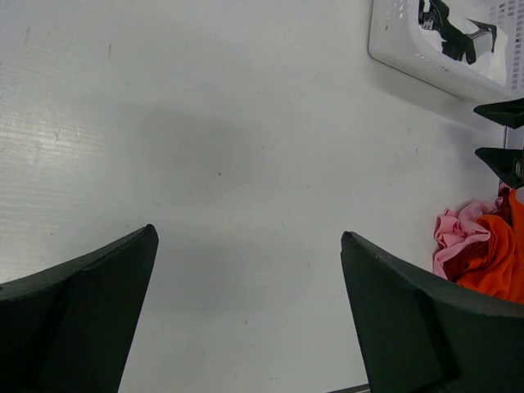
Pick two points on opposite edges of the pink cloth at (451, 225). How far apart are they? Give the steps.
True size ≈ 6.2 cm
Edge pixels: (442, 215), (469, 244)
Size in pixels = √((469 − 442)² + (244 − 215)²) = 40 px
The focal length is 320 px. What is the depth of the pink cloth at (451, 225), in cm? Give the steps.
Depth = focal length × true size / size in pixels = 320 × 6.2 / 40 = 49.6 cm
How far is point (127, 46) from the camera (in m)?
0.313
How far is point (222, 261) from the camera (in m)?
0.367
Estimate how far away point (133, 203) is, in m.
0.320
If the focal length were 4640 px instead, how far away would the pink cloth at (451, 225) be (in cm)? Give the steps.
Depth = focal length × true size / size in pixels = 4640 × 6.2 / 40 = 719.2 cm
